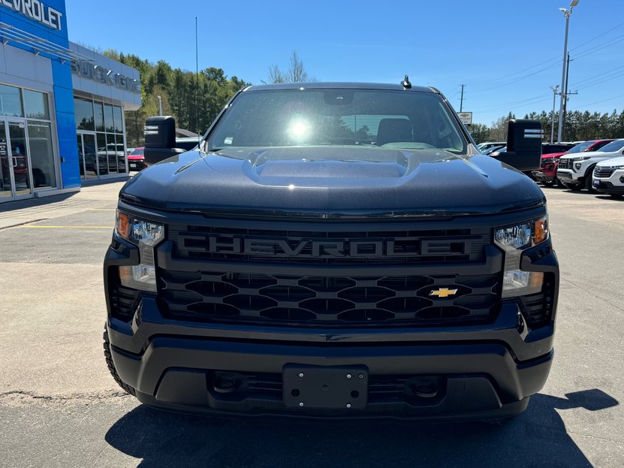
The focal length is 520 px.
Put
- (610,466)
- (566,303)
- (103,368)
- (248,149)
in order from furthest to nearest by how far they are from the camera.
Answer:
(566,303)
(103,368)
(248,149)
(610,466)

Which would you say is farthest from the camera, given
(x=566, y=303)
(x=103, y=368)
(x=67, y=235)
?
(x=67, y=235)

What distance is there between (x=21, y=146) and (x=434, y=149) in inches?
620

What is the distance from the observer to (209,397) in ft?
6.70

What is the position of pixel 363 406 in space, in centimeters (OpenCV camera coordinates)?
(20, 66, 195)

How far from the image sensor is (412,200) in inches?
77.7

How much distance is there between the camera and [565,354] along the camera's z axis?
12.2ft

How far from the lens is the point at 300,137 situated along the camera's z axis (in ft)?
10.4

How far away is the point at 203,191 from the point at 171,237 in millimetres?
223

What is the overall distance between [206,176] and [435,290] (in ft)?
3.45

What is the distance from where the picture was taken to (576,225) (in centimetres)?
1011

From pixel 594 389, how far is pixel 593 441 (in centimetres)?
69

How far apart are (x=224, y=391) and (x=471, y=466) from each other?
4.09 feet

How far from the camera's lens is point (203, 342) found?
2003 millimetres

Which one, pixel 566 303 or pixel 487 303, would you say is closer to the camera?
pixel 487 303

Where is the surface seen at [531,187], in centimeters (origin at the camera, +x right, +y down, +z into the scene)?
(94, -20, 218)

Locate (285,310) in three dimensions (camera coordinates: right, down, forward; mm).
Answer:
(-104, 303, 2039)

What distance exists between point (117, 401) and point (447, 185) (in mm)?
2317

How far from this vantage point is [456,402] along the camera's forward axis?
1.99m

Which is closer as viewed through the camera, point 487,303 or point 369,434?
point 487,303

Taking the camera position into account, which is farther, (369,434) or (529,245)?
(369,434)

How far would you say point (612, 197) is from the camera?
16.0 m

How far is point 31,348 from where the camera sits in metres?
3.91
